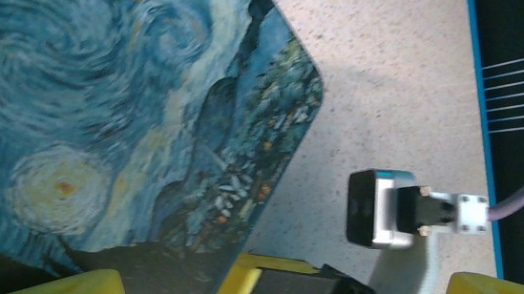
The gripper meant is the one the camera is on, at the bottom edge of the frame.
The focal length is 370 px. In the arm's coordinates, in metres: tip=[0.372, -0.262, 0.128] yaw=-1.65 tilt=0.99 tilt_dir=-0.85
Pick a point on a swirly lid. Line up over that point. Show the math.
Swirly lid: pixel (117, 69)
Going straight down, the gripper lands at: (192, 273)
Gap right in the image ≈ -0.029 m
Gap up in the image ≈ 0.061 m
Image right, in the arm's axes = (cos(yaw), sin(yaw)) = (cos(-1.65), sin(-1.65)) = (-0.079, -0.997)
Image up, in the arm's axes = (-sin(yaw), cos(yaw)) = (0.997, -0.079)
Move = gap right · image right + gap up · image up = -0.029 · (-0.079, -0.997) + 0.061 · (0.997, -0.079) = (0.063, 0.024) m
New position = tip + move = (0.372, -0.262) + (0.063, 0.024) = (0.435, -0.238) m
Length of the move = √(0.063² + 0.024²) = 0.067 m
Lined up already (within 0.02 m)? 0.067 ≥ 0.02, so no
